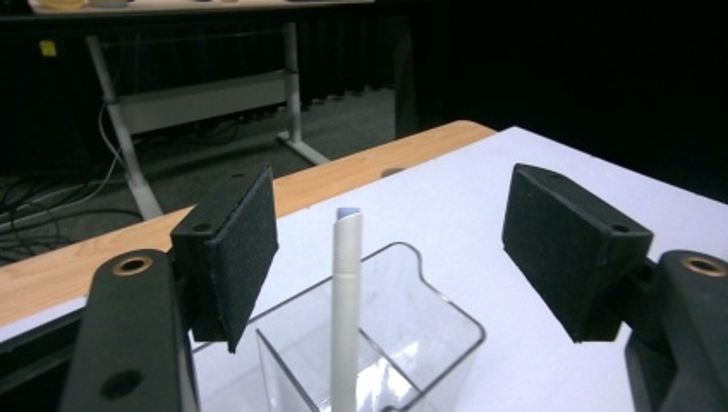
If you measured from the camera, would the spot at pixel (270, 117) or the holder at pixel (404, 330) be closer? Answer: the holder at pixel (404, 330)
The spot at pixel (380, 375) closer than 11 centimeters to the lens? Return a boolean. Answer: false
Tell me how far it is between the spot at pixel (380, 375) and the holder at pixel (404, 330). Answer: ~6.3 centimeters
Which is nearer to the camera, would you say: the spot at pixel (402, 347) or the spot at pixel (462, 88)? Answer: the spot at pixel (402, 347)
Find the distance between the spot at pixel (83, 210) and the camera. Answer: ~147.3 centimeters
